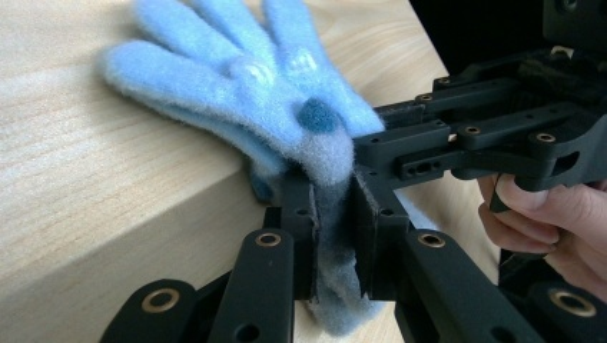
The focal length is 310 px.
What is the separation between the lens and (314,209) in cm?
7.8

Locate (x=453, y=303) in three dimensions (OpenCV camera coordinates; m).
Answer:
(0.024, 0.021, 0.050)

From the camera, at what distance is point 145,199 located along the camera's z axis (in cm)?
8.5

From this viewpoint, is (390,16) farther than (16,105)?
Yes

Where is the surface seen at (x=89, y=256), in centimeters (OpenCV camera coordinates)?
(-5.0, 2.0, 7.2)

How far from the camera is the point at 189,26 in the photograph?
85mm

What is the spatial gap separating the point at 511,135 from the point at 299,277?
0.097 m

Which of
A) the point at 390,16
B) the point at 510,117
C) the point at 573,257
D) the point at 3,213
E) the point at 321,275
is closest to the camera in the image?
the point at 3,213

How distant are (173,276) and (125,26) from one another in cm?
7.3

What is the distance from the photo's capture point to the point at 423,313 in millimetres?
64

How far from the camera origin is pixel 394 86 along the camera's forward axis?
9.31 inches

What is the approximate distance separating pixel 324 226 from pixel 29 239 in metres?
0.069

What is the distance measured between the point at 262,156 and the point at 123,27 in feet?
0.182

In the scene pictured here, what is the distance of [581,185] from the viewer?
0.434ft

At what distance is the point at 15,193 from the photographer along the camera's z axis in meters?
0.067

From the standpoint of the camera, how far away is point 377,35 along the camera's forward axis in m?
0.247

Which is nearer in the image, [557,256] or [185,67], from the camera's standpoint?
[185,67]

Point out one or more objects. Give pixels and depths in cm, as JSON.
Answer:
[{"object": "glove", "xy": [236, 79], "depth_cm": 8.3}]
